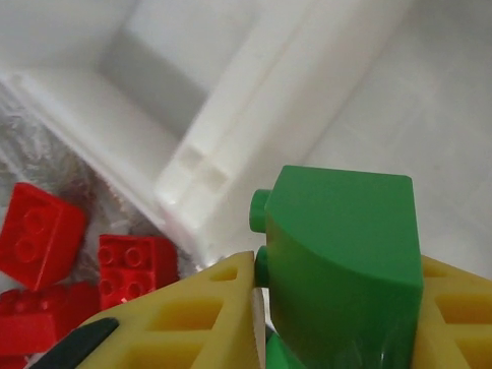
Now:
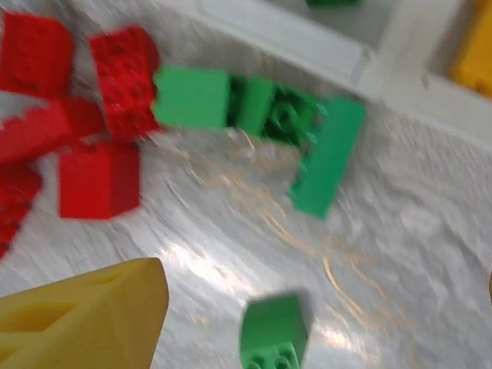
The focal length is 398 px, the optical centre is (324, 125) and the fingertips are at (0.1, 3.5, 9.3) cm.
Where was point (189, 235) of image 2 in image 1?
out of view
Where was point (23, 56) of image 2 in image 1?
[27, 234]
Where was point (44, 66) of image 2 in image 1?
[48, 247]
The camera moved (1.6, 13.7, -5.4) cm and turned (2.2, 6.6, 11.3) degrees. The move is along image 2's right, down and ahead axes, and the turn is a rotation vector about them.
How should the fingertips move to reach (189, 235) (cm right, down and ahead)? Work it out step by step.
Match in image 1: out of view, so can't triangulate
Estimated depth ≈ 24.7 cm
Right of the camera = (x − centre x) × depth ÷ focal length = (189 − 324) × 24.7 ÷ 398 = -8.4 cm
Down from the camera = (y − centre y) × depth ÷ focal length = (235 − 125) × 24.7 ÷ 398 = 6.8 cm
From the fingertips = (right, down, depth) − fingertips = (-8.4, 6.8, 24.7) − (0.1, 3.5, 9.3) = (-8.5, 3.3, 15.4) cm
Is that point where the fingertips would close? no
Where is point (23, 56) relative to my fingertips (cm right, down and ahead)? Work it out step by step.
Match in image 1: (27, 234)
Lens distortion: small
Without the rotation = (27, 234) rotated by (-2.2, -6.6, -11.3) degrees = (-23, 330)
Shift in y = 330 − 56 = 274 px
Pixels from centre = 330 − 125 = 205 px
Depth = (focal length × move down − pixels from centre × move ahead) ÷ shift = (398 × 13.7 − 205 × (-5.4)) ÷ 274 = (5452.6 − (-1107)) ÷ 274 = 6559.6 ÷ 274 = 23.9 cm
Right of the camera ≈ -18.3 cm
Down from the camera ≈ -4.2 cm
From the fingertips = (right, down, depth) − fingertips = (-18.3, -4.2, 23.9) − (0.1, 3.5, 9.3) = (-18.4, -7.7, 14.6) cm
Is that point where the fingertips would close? no
